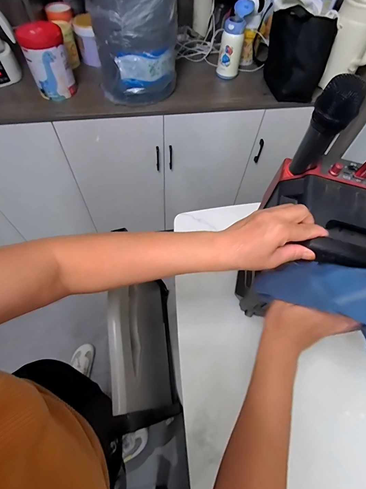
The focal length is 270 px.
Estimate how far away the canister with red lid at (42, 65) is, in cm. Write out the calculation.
Endpoints: (34, 21), (61, 101)
Real span ~ 27.6 cm
Span in pixels = sqrt((61 - 34)**2 + (101 - 21)**2) = 84 px
Depth = focal length * real span / span in pixels = 270 * 27.6 / 84 = 88.7 cm
